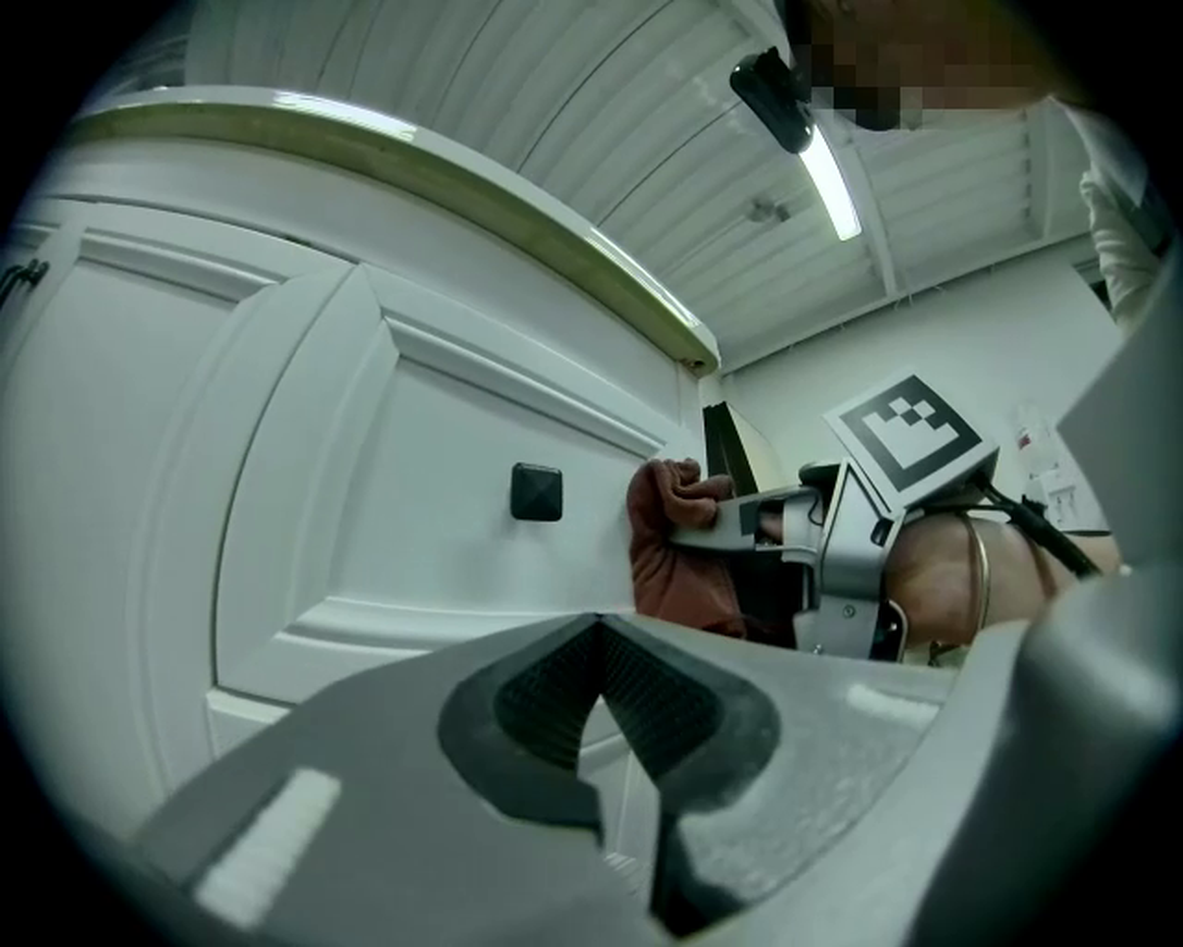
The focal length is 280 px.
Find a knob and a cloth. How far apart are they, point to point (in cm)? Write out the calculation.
Knob: at (535, 491), depth: about 14.8 cm
Cloth: at (673, 555), depth: about 18.9 cm
Gap in the image plane: about 10.1 cm
Depth gap = 18.9 - 14.8 = 4.1 cm
Distance = sqrt(gap in the image plane^2 + depth gap^2) = sqrt(10.1^2 + 4.1^2) = 10.9 cm
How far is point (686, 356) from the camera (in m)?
0.31
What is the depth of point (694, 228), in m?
1.58
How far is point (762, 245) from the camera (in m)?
1.56
